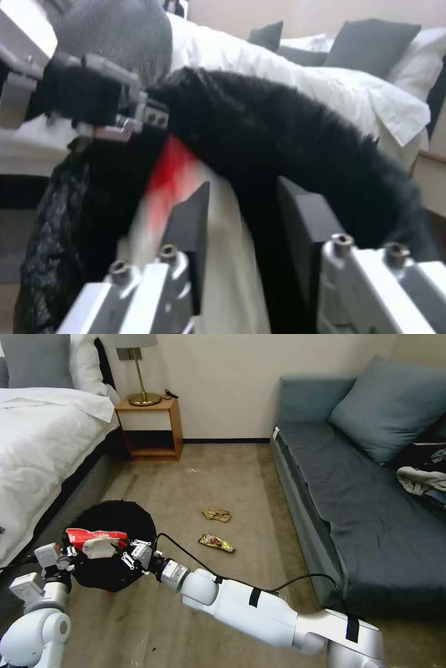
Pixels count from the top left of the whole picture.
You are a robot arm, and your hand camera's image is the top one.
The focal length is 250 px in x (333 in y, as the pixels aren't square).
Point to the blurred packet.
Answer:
[226,287]

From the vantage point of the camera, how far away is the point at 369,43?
122.6 cm

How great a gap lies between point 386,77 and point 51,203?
144.4 cm

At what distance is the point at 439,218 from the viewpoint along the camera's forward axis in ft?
3.270

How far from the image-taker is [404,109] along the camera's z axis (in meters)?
0.884

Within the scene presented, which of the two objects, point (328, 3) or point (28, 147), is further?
point (328, 3)

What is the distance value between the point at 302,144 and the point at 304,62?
1424mm

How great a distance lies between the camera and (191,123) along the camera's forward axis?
0.807 ft

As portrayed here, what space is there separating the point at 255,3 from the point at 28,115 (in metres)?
2.912

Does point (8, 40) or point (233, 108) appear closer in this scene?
point (8, 40)

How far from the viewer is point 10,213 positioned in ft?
1.808

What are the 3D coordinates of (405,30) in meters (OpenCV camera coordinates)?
(0.860, -0.483, 1.173)

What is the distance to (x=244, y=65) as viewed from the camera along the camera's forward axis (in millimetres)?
642

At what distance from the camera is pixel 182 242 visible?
0.085 m

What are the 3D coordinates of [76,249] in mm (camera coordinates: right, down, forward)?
(-104, 44, 179)

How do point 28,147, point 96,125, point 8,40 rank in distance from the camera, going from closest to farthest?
point 8,40, point 96,125, point 28,147

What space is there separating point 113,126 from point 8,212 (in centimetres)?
53.8

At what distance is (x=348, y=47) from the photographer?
1.305 m
